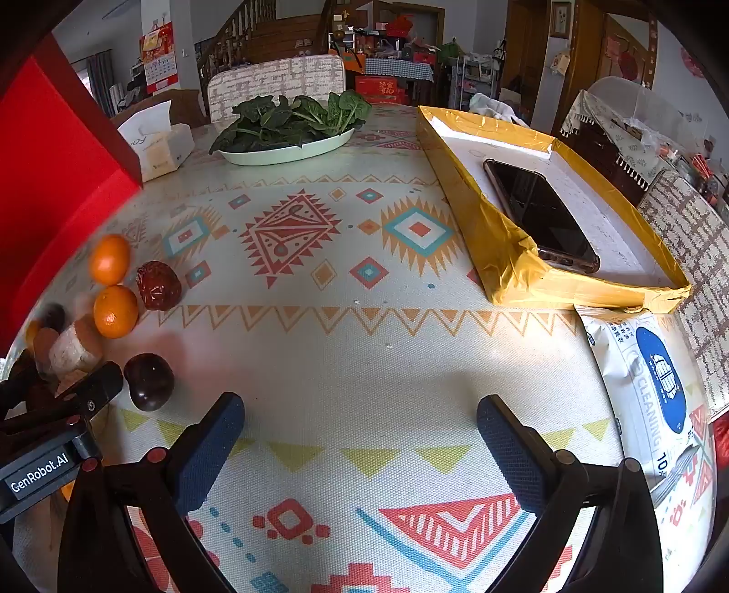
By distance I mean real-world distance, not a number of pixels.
how far between the spot at (487,180) and the spot at (197,366)
Roughly is fine. -> about 0.29 m
If you stretched a string from the spot at (559,418) straight to the spot at (239,418), how long would it be? Roughly is fine. -> about 0.15 m
Depth-wise, which is further back, the spot at (250,343) or the spot at (487,180)? -> the spot at (487,180)
